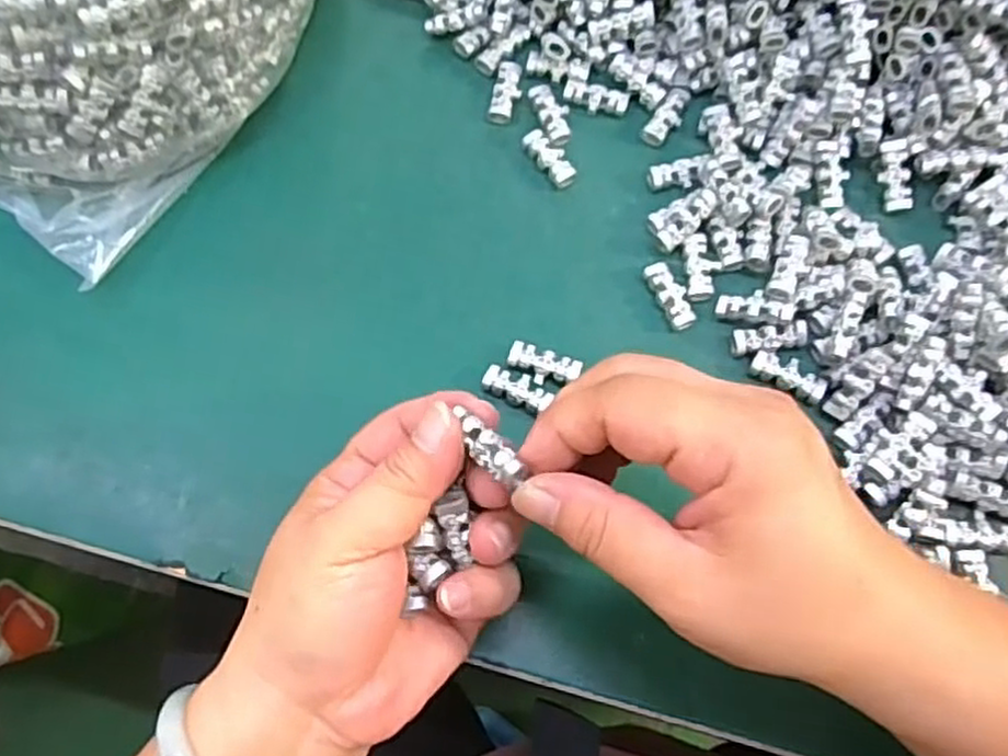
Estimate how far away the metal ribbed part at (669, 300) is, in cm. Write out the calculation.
Edge pixels: (653, 262), (688, 328)
True size ≈ 3.2 cm
Size in the image = √((688 - 653)² + (328 - 262)²) = 75 px
Focal length ≈ 790 px
Depth = focal length · true size / size in the image = 790 · 3.2 / 75 = 33.7 cm
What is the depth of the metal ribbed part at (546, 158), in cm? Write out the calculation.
Edge pixels: (527, 132), (572, 183)
True size ≈ 3.1 cm
Size in the image = √((572 - 527)² + (183 - 132)²) = 68 px
Depth = focal length · true size / size in the image = 790 · 3.1 / 68 = 36.0 cm
